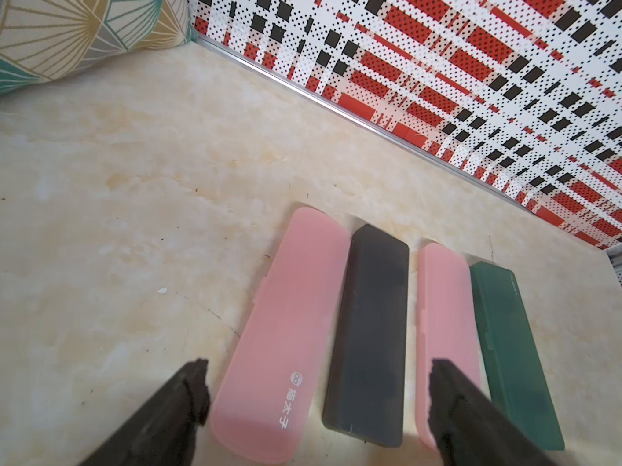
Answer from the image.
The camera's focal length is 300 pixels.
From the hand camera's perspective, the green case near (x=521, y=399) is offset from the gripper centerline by 239 mm down.
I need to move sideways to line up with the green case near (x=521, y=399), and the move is 229 mm to the right.
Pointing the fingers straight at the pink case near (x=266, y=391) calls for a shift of 40 mm to the left and 146 mm down.
